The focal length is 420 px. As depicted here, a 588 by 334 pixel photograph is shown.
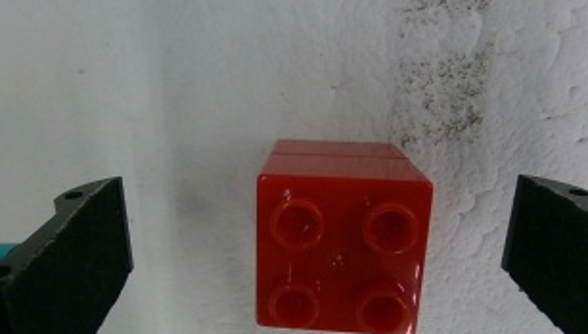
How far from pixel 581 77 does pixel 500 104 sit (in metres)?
0.020

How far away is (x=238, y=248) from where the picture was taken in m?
0.122

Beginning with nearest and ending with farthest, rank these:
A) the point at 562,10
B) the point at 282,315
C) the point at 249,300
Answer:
1. the point at 282,315
2. the point at 562,10
3. the point at 249,300

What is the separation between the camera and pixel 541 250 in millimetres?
85

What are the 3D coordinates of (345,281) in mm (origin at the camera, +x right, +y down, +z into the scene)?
(10, 22, 79)

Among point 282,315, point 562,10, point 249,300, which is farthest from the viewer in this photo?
point 249,300

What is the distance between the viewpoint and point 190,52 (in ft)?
0.357

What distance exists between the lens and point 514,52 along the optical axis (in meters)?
0.108

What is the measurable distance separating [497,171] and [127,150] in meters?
0.102

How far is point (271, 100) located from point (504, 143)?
0.206 ft

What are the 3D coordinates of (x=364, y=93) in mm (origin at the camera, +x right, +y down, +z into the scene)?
(18, -19, 110)

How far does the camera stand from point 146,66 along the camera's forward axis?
0.361 ft

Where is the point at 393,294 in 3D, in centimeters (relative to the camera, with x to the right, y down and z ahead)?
(1.8, 2.3, 7.7)

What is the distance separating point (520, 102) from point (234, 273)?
91 millimetres

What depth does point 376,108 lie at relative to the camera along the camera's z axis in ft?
0.365

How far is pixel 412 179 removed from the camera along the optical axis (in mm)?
77

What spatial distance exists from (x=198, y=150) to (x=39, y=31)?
2.08 inches

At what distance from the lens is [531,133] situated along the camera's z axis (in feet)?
0.368

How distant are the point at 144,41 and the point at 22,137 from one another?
4.7 centimetres

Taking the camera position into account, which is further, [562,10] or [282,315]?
[562,10]

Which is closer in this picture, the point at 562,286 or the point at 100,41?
the point at 562,286

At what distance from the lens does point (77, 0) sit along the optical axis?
0.106 m

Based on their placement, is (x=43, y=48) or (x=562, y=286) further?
(x=43, y=48)
